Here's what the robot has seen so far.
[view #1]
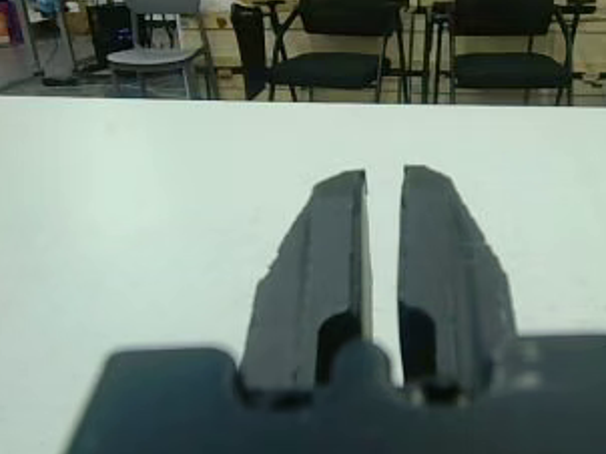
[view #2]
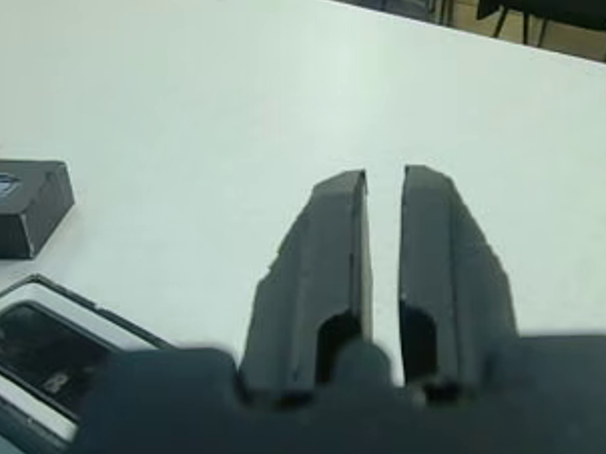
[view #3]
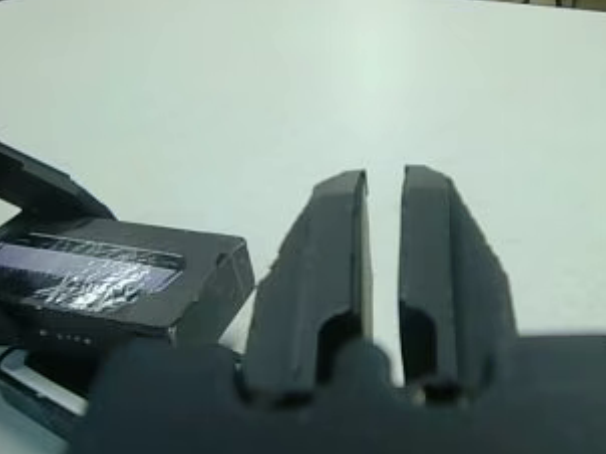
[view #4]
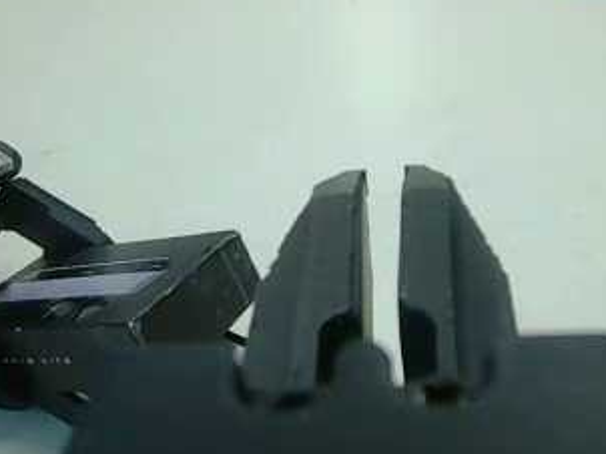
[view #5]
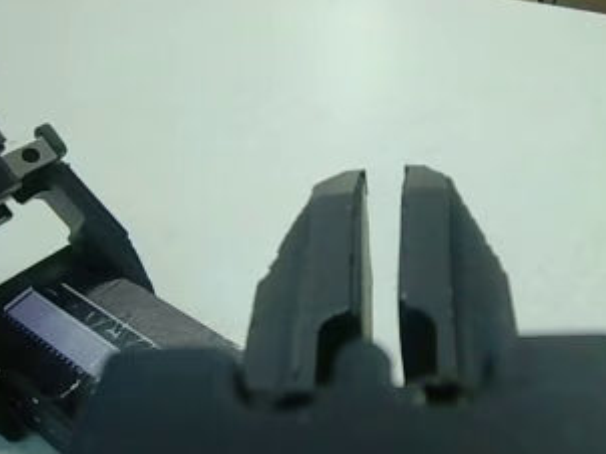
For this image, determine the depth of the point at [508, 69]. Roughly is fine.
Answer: 0.5 m
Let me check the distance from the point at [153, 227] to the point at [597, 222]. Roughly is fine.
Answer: 0.2 m
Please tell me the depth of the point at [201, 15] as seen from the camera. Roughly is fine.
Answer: 0.6 m
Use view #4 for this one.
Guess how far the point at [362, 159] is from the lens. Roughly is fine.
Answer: 0.4 m
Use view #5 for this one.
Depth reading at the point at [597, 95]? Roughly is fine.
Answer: 0.4 m
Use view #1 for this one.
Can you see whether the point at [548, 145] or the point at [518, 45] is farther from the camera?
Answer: the point at [518, 45]
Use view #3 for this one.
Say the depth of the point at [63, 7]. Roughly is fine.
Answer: 0.8 m
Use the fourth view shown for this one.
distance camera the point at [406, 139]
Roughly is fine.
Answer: 0.4 m
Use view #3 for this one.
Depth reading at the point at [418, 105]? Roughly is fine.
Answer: 0.4 m
